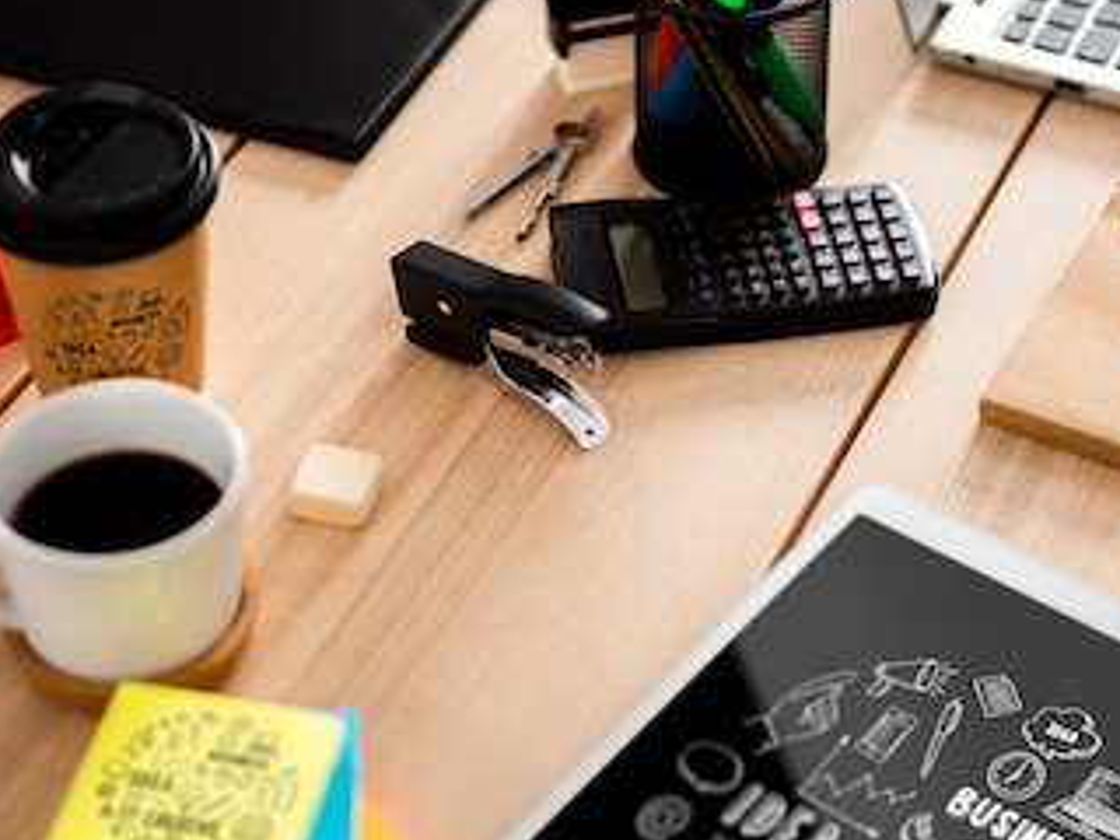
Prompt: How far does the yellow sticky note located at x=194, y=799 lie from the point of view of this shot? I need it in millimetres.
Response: Its depth is about 1199 millimetres.

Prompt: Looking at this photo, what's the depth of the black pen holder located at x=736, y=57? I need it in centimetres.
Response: I'd estimate 139.2 centimetres.

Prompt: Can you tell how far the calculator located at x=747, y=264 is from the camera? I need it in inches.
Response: About 54.9 inches.

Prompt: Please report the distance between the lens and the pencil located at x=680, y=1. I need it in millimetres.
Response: 1374 millimetres.

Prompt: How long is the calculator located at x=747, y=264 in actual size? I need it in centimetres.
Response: I'd guess 13.9 centimetres.

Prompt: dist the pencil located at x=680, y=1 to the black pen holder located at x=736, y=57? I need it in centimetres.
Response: About 3.3 centimetres apart.

